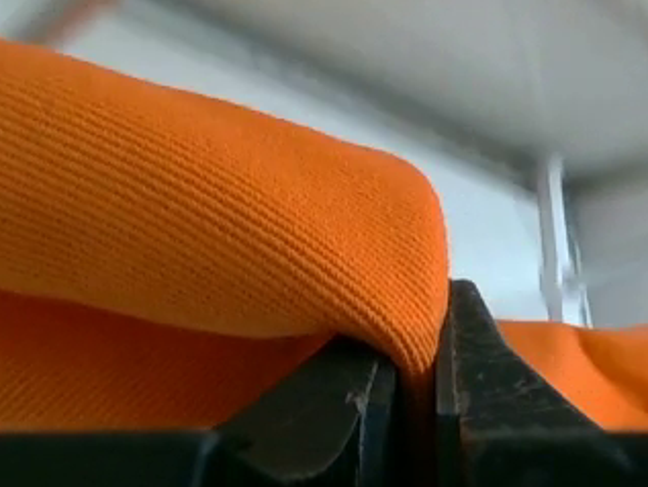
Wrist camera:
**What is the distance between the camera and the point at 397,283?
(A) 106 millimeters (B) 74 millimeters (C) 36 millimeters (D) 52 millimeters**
A

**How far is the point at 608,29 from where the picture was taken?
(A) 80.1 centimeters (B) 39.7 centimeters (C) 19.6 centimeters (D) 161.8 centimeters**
A

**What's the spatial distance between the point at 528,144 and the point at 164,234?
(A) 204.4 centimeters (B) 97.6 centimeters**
B

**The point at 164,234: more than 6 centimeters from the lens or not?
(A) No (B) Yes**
B

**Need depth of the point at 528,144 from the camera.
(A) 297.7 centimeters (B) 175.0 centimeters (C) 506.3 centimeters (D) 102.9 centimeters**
D

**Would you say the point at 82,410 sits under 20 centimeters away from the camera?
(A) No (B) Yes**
B

